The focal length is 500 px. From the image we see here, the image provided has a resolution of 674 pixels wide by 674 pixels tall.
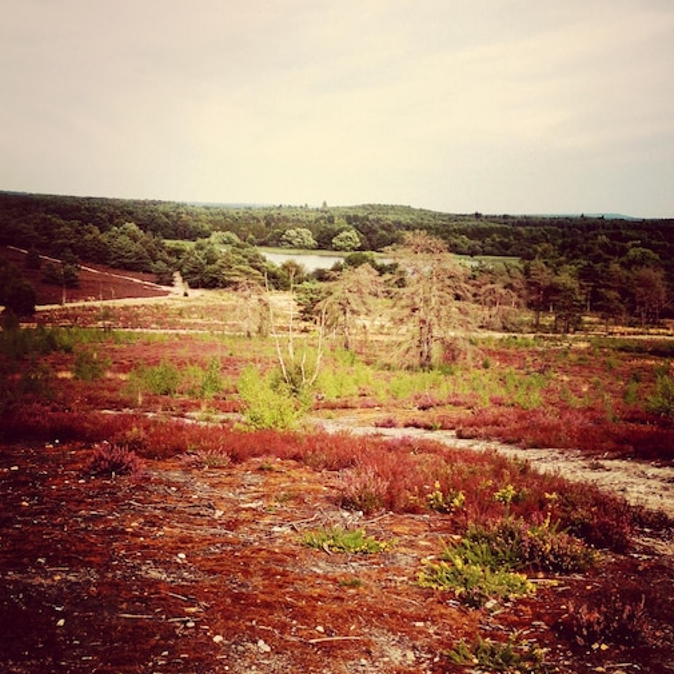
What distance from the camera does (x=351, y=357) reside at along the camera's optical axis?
3434 cm

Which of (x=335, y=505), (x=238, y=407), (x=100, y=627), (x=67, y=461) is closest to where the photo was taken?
(x=100, y=627)

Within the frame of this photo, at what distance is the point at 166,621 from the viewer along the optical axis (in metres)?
4.40

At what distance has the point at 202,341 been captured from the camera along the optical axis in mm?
41638

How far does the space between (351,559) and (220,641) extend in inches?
89.3

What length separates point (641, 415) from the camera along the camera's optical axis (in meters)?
16.3

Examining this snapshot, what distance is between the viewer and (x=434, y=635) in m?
4.42

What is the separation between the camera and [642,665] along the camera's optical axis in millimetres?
3880

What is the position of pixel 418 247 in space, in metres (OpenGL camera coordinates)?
(4.79, 5.21, -28.73)

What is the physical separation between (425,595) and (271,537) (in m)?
2.29

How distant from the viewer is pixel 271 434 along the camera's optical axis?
1237cm

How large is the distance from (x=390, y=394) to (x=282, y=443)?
1305 cm

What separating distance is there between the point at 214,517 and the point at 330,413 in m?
12.7

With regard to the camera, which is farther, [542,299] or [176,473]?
[542,299]

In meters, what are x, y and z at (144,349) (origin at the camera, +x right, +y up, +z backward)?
(-13.60, -0.87, -36.19)

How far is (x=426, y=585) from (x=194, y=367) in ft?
81.1

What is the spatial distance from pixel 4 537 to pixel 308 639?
4.01 meters

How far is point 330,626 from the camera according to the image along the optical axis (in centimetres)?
449

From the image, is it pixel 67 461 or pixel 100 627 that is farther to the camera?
pixel 67 461

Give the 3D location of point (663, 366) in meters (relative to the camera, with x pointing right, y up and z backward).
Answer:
(22.44, -2.02, -32.66)

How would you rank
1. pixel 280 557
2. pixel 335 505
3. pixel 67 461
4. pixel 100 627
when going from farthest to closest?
pixel 67 461
pixel 335 505
pixel 280 557
pixel 100 627

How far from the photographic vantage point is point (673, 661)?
3.91 meters

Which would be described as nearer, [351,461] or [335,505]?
[335,505]
